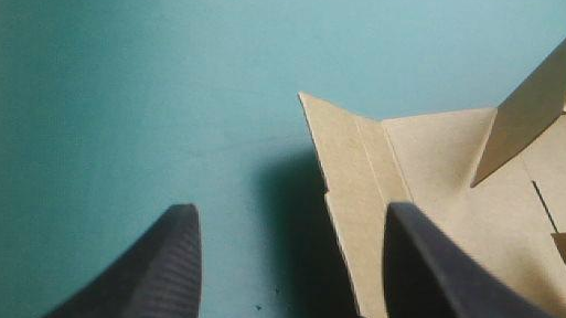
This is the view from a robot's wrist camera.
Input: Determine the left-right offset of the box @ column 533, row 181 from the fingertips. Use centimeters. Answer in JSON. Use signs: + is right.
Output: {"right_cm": 16.2}
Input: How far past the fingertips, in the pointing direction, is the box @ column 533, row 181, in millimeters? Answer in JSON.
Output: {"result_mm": 220}
